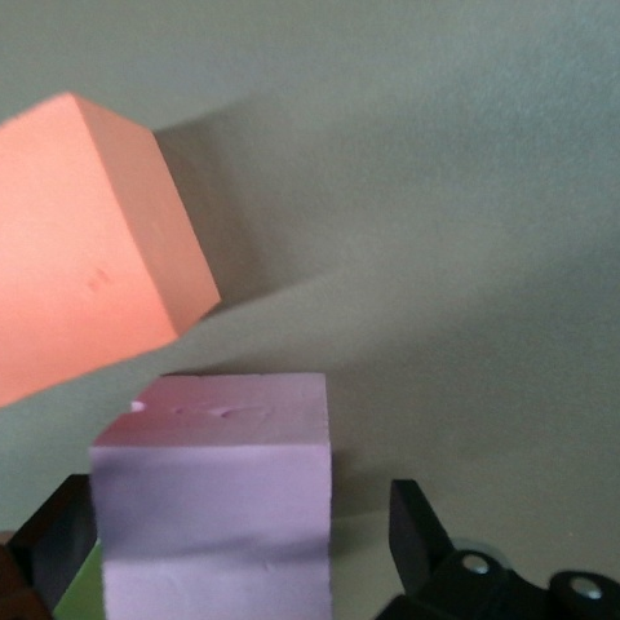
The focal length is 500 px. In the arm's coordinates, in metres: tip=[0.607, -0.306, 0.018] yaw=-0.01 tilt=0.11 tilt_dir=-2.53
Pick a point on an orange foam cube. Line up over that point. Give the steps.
Orange foam cube: pixel (40, 247)
Where the gripper would land: (243, 504)
Offset right in the image ~ -0.041 m
Offset up in the image ~ 0.085 m
Image right, in the arm's axes = (cos(yaw), sin(yaw)) = (cos(-0.01), sin(-0.01)) = (1.000, -0.010)
Image up, in the arm's axes = (-sin(yaw), cos(yaw)) = (0.010, 1.000)
Move = offset right * image right + offset up * image up = -0.041 * (1.000, -0.010) + 0.085 * (0.010, 1.000) = (-0.040, 0.085) m
Target = tip + move = (0.607, -0.306) + (-0.040, 0.085) = (0.567, -0.221) m
Length of the move = sqrt((-0.040)**2 + 0.085**2) = 0.094 m
Lined up already (within 0.02 m)? 0.094 >= 0.02, so no
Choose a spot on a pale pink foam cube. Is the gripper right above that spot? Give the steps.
Pale pink foam cube: pixel (213, 510)
Where the gripper would land: (243, 504)
Offset right in the image ~ -0.001 m
Offset up in the image ~ 0.018 m
Image right, in the arm's axes = (cos(yaw), sin(yaw)) = (cos(-0.01), sin(-0.01)) = (1.000, -0.010)
Image up, in the arm's axes = (-sin(yaw), cos(yaw)) = (0.010, 1.000)
Move = offset right * image right + offset up * image up = -0.001 * (1.000, -0.010) + 0.018 * (0.010, 1.000) = (-0.001, 0.018) m
Target = tip + move = (0.607, -0.306) + (-0.001, 0.018) = (0.606, -0.288) m
Length of the move = sqrt((-0.001)**2 + 0.018**2) = 0.018 m
Lined up (within 0.02 m)? 0.018 < 0.02, so yes
